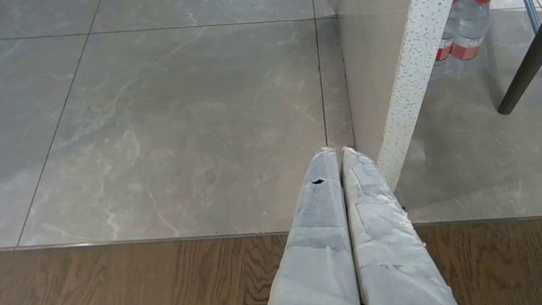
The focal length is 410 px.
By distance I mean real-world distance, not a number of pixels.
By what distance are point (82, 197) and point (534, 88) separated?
1.03 metres

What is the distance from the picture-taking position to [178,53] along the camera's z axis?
1.09 meters

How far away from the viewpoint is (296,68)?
1.02 meters

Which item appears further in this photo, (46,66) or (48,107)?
(46,66)

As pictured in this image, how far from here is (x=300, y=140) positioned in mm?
898

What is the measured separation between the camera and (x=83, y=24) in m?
1.20

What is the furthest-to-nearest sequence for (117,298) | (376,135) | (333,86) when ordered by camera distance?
(333,86), (117,298), (376,135)

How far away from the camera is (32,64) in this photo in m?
1.12

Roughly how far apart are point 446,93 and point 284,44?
42.4 cm

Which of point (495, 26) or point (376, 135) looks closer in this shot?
point (376, 135)

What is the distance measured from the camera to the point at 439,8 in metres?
0.40

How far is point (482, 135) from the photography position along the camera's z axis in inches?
33.91

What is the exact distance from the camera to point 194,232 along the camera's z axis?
791 millimetres

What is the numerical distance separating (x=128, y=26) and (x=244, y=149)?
55.1cm

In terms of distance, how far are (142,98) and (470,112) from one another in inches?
30.07

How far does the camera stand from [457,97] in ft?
3.04

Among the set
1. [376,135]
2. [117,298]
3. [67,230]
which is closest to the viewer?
[376,135]

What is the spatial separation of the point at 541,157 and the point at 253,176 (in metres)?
0.60

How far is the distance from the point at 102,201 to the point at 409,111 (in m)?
0.63

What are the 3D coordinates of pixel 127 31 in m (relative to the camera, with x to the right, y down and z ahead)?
(-0.388, -0.326, 1.166)

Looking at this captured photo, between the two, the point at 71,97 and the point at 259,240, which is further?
the point at 71,97

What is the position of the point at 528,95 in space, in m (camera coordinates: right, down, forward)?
(0.596, -0.134, 0.914)

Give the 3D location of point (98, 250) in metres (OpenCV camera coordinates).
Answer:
(-0.325, 0.188, 0.787)
